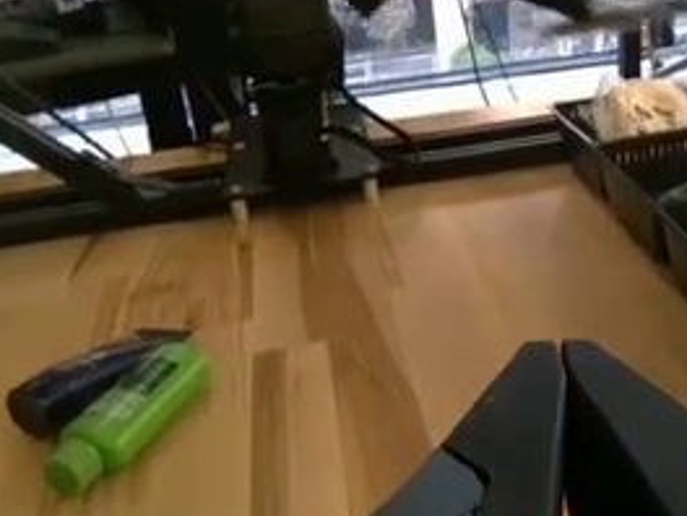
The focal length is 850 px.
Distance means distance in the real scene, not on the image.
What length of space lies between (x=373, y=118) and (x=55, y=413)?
16.38 inches

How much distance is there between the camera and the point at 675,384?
1.407 ft

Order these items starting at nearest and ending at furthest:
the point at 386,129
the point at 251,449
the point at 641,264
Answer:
the point at 251,449
the point at 641,264
the point at 386,129

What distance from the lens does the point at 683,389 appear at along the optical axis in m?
0.424

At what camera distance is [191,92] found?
3.555 feet

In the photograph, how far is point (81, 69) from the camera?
1.017m

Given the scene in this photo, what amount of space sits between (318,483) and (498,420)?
344mm

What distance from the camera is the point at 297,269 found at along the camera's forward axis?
0.610 m

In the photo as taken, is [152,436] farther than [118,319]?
No

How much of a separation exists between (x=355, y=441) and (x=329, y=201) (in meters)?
0.314

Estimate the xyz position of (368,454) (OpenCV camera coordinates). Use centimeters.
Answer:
(1.4, 9.6, 42.4)

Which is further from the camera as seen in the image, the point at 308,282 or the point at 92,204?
the point at 92,204

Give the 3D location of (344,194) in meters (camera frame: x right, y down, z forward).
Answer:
(0.004, -0.054, 0.720)

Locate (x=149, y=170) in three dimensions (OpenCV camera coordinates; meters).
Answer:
(-0.172, -0.080, 0.811)

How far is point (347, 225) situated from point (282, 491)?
0.292m

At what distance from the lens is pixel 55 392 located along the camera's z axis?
0.473 meters

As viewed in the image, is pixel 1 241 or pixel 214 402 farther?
pixel 1 241

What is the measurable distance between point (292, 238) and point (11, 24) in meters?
0.598

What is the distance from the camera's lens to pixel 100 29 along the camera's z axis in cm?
111.2

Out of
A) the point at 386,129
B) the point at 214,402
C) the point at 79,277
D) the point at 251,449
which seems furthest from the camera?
the point at 386,129

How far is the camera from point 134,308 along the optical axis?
1.946 feet

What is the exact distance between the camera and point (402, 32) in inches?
137.71

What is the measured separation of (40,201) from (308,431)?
0.404 metres
